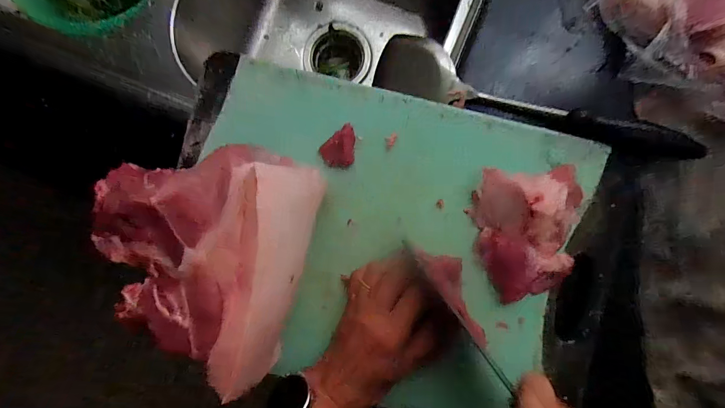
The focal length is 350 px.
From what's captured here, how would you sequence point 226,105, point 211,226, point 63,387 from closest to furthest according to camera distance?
point 211,226 < point 226,105 < point 63,387

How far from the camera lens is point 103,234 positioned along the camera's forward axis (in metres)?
0.28

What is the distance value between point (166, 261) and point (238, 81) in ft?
0.60

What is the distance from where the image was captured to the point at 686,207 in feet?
1.11

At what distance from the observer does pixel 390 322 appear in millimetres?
285

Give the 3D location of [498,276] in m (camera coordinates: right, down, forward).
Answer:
(0.129, 0.068, 0.328)

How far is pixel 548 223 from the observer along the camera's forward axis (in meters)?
0.30

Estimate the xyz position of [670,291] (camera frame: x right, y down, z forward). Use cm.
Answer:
(29.6, 8.4, 33.3)

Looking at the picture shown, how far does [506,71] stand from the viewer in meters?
0.36

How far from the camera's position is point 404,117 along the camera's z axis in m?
0.34

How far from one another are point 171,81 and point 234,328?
0.32 meters

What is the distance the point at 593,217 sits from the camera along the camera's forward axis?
0.34 m

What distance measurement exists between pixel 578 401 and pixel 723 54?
1.083ft

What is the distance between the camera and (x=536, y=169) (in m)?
0.33

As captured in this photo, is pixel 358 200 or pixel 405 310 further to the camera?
pixel 358 200

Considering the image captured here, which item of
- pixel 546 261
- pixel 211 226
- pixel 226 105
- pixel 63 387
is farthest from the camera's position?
pixel 63 387

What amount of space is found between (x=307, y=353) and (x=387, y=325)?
10.2 centimetres

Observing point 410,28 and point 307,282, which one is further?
point 410,28

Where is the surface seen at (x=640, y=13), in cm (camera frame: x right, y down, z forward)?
(25.2, -17.3, 31.4)

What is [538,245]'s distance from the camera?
0.31m

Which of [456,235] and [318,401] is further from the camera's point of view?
[456,235]

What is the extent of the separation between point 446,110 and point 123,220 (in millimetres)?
297

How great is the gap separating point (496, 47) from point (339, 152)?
0.20 meters
